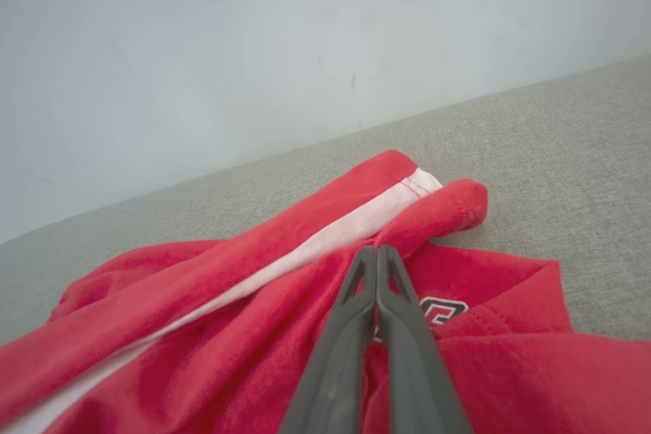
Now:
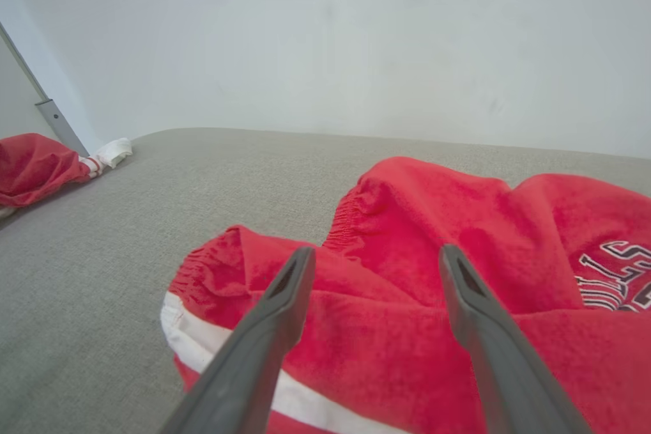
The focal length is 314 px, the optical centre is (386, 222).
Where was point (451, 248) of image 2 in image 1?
moved
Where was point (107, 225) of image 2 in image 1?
out of view
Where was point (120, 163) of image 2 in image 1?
out of view
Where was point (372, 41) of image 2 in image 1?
[168, 45]
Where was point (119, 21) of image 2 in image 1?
out of view
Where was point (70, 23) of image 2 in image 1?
out of view
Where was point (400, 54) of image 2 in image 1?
[210, 50]
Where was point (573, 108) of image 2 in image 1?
[436, 56]
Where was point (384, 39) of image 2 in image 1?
[183, 37]
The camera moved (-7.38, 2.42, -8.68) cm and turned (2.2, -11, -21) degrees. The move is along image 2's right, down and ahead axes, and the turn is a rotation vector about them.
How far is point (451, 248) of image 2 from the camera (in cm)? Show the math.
Same point in image 1: it moved, so can't triangulate
Estimated depth ~ 10.3 cm
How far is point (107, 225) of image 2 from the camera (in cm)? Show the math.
Same point in image 1: out of view, so can't triangulate
Estimated depth ~ 27.6 cm
